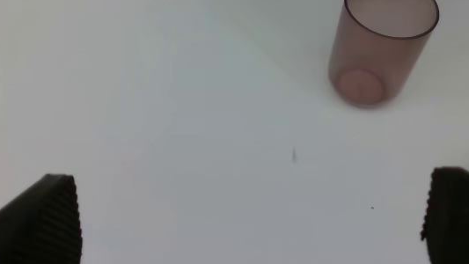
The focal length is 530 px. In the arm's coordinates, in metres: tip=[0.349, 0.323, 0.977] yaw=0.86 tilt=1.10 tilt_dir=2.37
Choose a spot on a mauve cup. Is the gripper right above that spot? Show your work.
Mauve cup: at (388, 19)
Where the gripper would land: below the image
Offset right in the image ≈ 0.140 m
Offset up in the image ≈ 0.238 m
Image right, in the arm's axes = (cos(yaw), sin(yaw)) = (cos(0.86), sin(0.86)) = (0.652, 0.758)
Image up, in the arm's axes = (-sin(yaw), cos(yaw)) = (-0.758, 0.652)
Move = offset right · image right + offset up · image up = 0.140 · (0.652, 0.758) + 0.238 · (-0.758, 0.652) = (-0.089, 0.261) m
Goal = tip + move = (0.349, 0.323) + (-0.089, 0.261) = (0.260, 0.584) m
Length of the move = √((-0.089)² + 0.261²) = 0.276 m
Lined up (within 0.02 m)? 0.276 ≥ 0.02, so no
